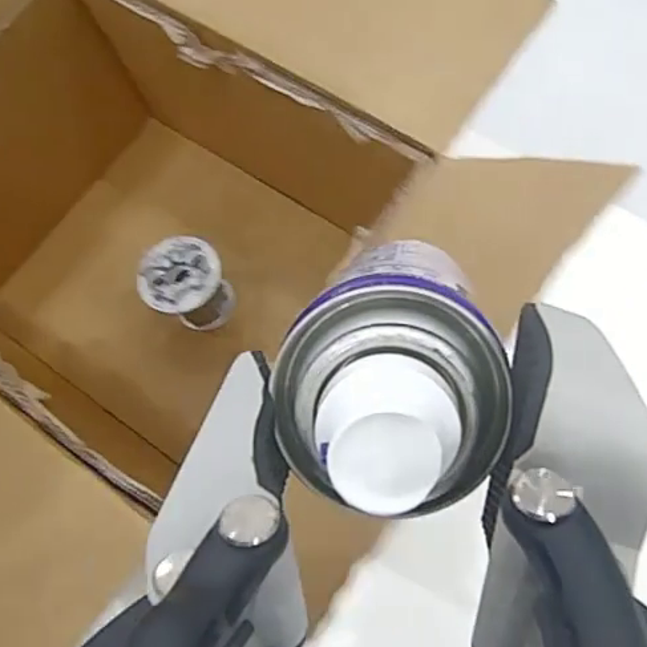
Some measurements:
Edge to edge, how wide is the white cap seen at (389, 433)? (in cm) Tell me briefly. Approximately 2.0 cm.
Roughly how far is the small silver metal spool seen at (177, 278) from the white cap seen at (389, 433) in the actual scene? (in cm) Tell me briefly. Estimated: 39.2 cm.
How much distance separates the camera from the white cap seen at (389, 433)? (in cm) Tell me briefly. It's about 8.7 cm away.
